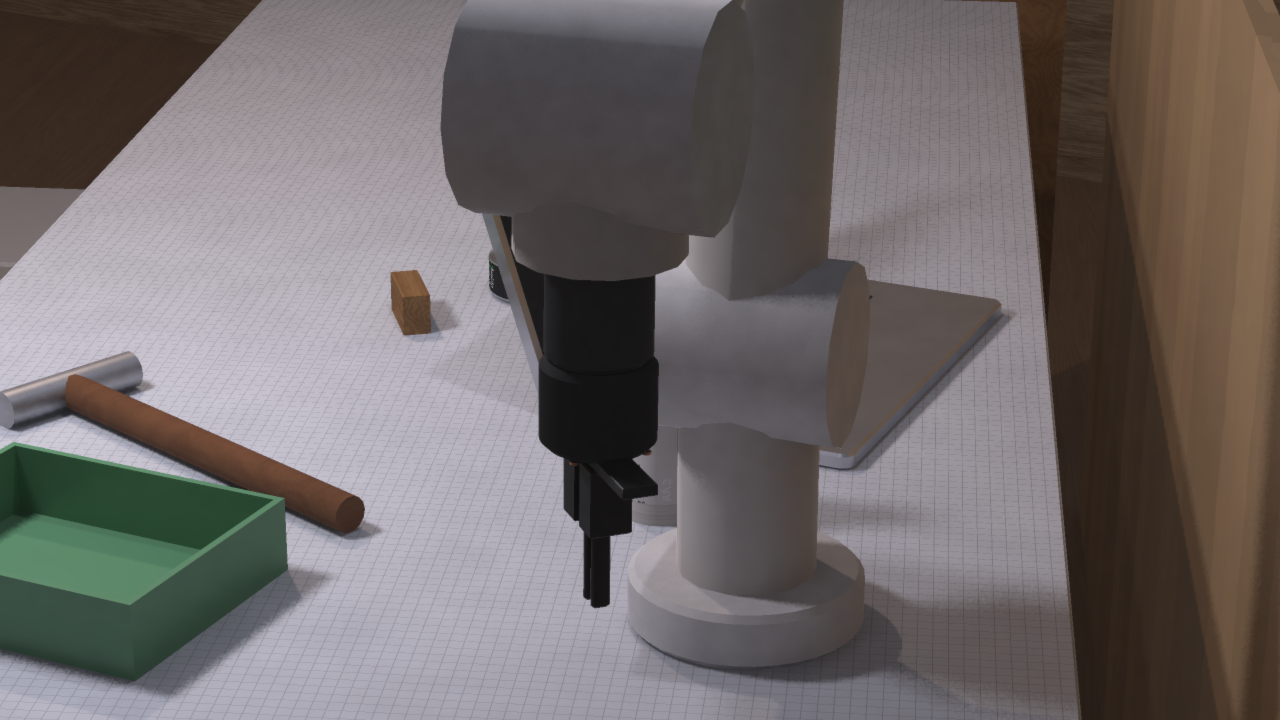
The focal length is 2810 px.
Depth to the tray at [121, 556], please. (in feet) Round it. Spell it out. Six feet.
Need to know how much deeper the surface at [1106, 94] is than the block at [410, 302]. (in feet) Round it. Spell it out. Eight feet.
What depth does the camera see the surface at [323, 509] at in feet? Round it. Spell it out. Six feet.
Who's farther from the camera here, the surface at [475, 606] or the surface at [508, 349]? The surface at [508, 349].
